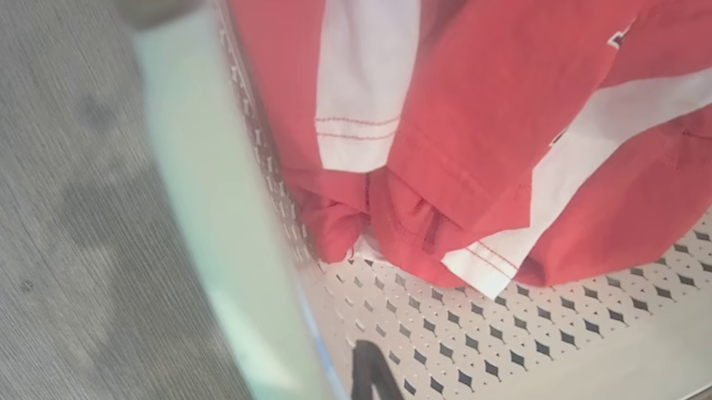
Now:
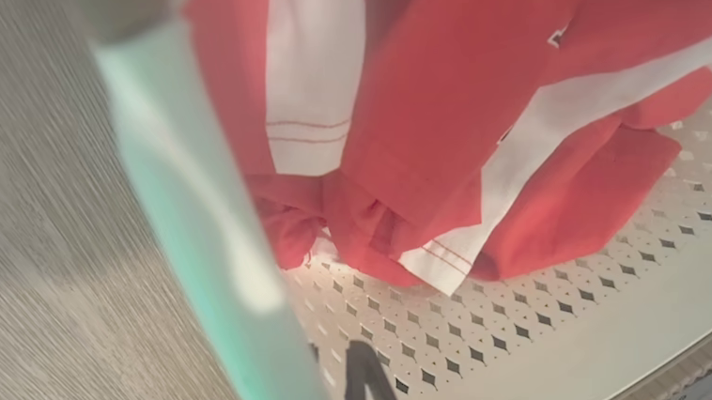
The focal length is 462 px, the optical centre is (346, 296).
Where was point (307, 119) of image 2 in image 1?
[356, 116]
